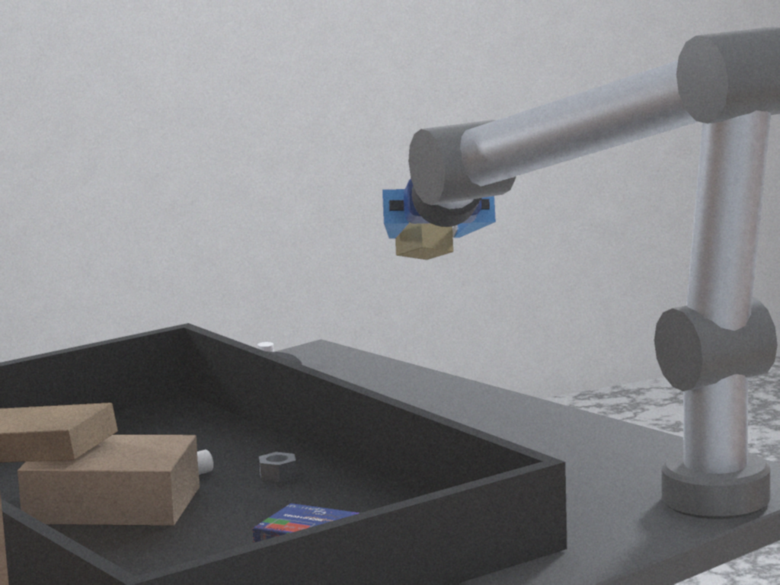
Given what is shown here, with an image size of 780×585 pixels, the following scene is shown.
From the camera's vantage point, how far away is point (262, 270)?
484.7 cm

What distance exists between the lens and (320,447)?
199.5 cm

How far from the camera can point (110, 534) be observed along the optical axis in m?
1.798

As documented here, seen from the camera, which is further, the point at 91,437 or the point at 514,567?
the point at 91,437

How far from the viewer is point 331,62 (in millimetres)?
4813

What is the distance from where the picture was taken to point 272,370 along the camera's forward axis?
2042 mm

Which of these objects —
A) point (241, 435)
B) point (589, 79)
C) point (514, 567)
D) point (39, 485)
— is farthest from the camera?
point (589, 79)

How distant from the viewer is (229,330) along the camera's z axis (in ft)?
15.890

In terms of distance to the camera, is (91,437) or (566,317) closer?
(91,437)

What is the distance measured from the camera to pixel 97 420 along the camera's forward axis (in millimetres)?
1854

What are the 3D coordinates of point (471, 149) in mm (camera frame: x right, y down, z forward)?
(73, -129, 1922)

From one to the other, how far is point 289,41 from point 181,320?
672mm

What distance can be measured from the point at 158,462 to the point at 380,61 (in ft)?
10.241

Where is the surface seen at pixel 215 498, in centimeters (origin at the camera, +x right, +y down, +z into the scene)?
(-15.4, 18.2, 187.6)

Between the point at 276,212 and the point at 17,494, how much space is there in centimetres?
294.8

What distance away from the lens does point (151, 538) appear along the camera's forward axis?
1.786 metres

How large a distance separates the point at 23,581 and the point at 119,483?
186mm

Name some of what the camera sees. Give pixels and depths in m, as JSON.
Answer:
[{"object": "nut", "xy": [277, 467], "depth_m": 1.907}, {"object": "box", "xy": [114, 483], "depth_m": 1.809}]
